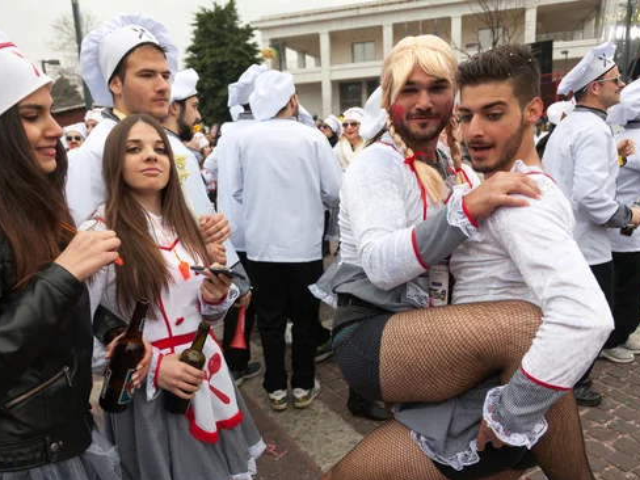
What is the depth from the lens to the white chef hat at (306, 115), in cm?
577.7
